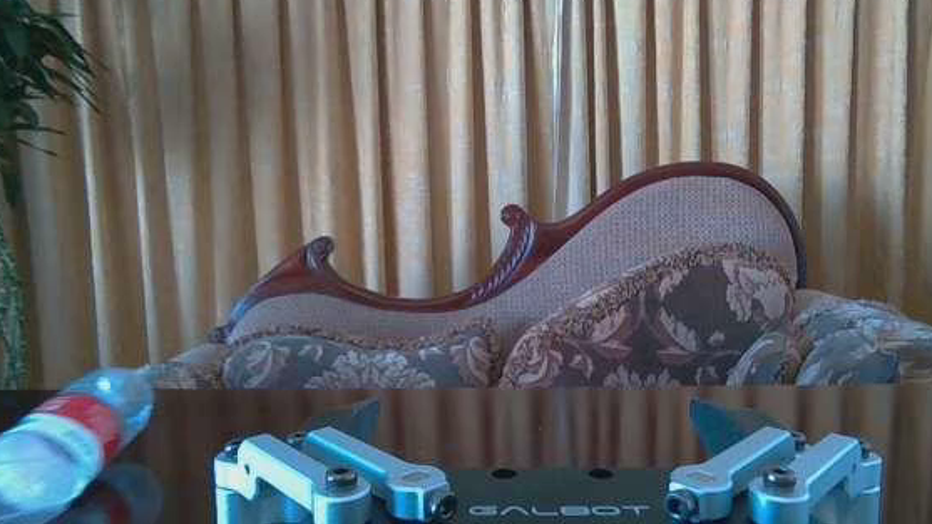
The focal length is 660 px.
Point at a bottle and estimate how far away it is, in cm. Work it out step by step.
Position in the image: (52, 442)
Endpoints: (28, 413), (83, 491)
Size in the image = √((83 - 28)² + (491 - 413)²) = 95 px
Physical size ≈ 6.7 cm
Distance from the camera = focal length × physical size / size in the image = 660 × 6.7 / 95 = 46.5 cm
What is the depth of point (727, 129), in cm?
236.8
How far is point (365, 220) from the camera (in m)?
2.434
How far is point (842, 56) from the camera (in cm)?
230.9
